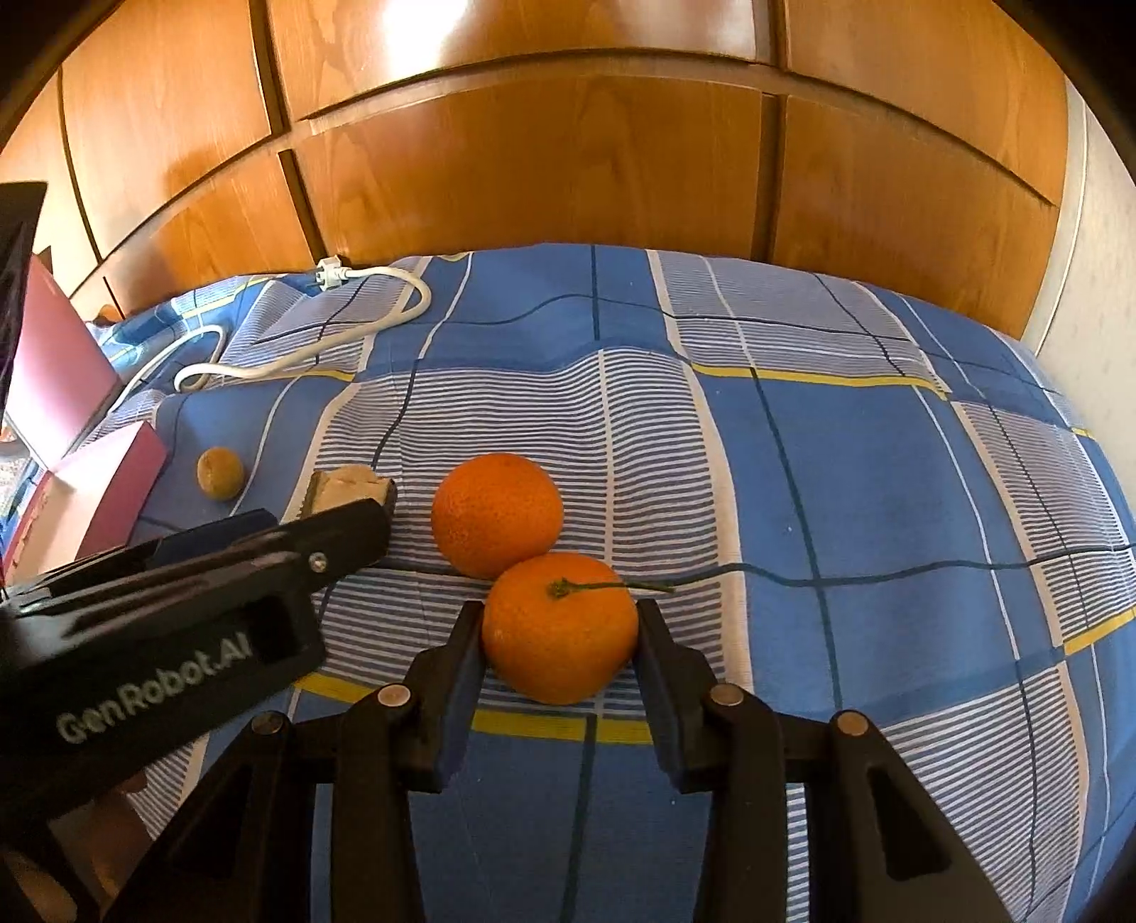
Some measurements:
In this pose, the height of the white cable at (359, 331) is 2.8 cm.
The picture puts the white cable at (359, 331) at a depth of 21.8 cm.
